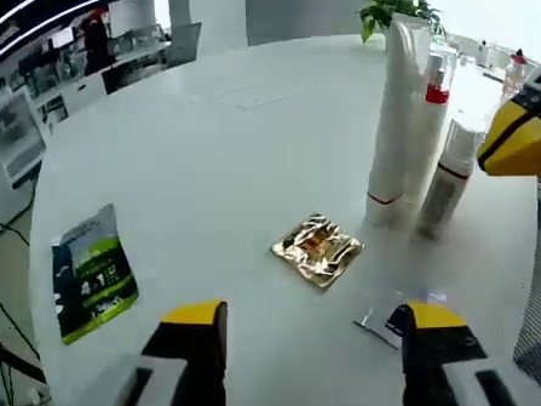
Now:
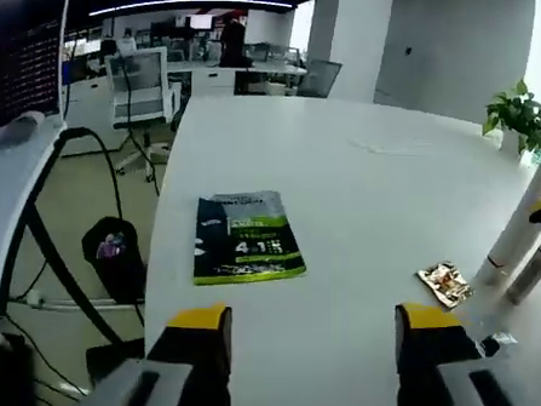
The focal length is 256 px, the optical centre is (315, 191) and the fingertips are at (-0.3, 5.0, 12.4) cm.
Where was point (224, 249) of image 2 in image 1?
[75, 296]
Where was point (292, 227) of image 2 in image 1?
[123, 245]
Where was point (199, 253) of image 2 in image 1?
[59, 311]
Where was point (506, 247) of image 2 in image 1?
[388, 177]
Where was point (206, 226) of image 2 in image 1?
[59, 276]
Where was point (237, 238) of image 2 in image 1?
[81, 279]
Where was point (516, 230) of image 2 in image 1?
[393, 151]
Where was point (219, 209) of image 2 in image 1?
[66, 251]
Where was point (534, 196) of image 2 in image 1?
[400, 92]
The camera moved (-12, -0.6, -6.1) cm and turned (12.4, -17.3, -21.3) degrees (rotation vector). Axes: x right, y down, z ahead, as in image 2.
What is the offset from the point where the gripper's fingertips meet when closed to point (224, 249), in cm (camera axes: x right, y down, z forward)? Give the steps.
Match in image 1: (75, 296)
Lens distortion: too large to triangulate
Estimated depth ≈ 26.8 cm
Right of the camera ≈ -10.2 cm
Down from the camera ≈ 6.4 cm
From the fingertips = (right, down, depth) - fingertips = (-10.2, 6.4, 26.8) - (-0.3, 5.0, 12.4) = (-9.9, 1.4, 14.4) cm
Is that point where the fingertips would close? no
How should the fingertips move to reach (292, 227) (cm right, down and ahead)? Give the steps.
Match in image 1: (123, 245)
Lens distortion: too large to triangulate
Estimated depth ≈ 32.2 cm
Right of the camera = (x - centre x) × depth / focal length = (292 - 315) × 32.2 / 256 = -2.9 cm
Down from the camera = (y - centre y) × depth / focal length = (227 - 191) × 32.2 / 256 = 4.5 cm
From the fingertips = (right, down, depth) - fingertips = (-2.9, 4.5, 32.2) - (-0.3, 5.0, 12.4) = (-2.6, -0.5, 19.8) cm
Is that point where the fingertips would close? no
